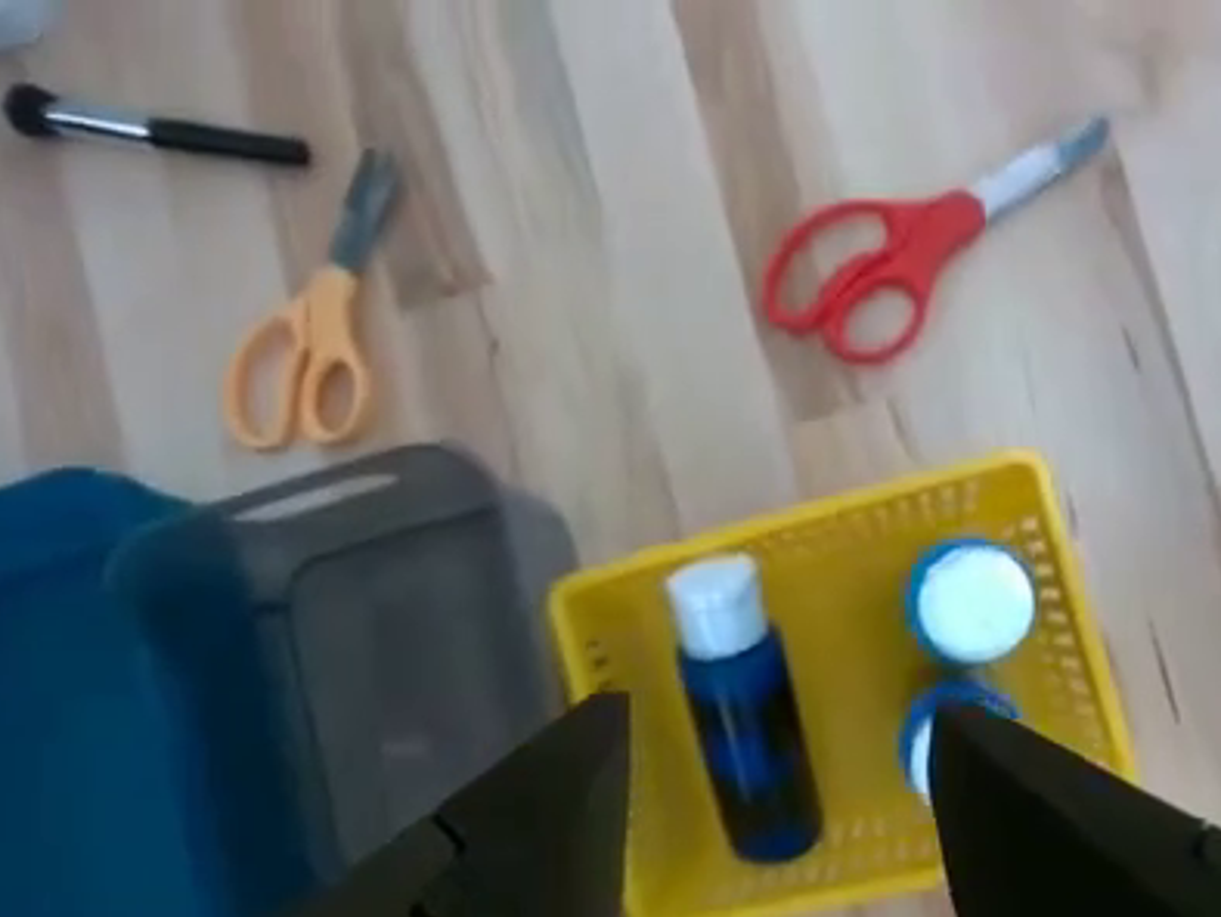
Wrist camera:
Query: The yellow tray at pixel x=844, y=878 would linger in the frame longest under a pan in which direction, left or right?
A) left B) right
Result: B
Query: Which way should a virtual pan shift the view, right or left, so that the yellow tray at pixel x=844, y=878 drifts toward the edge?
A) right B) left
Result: B
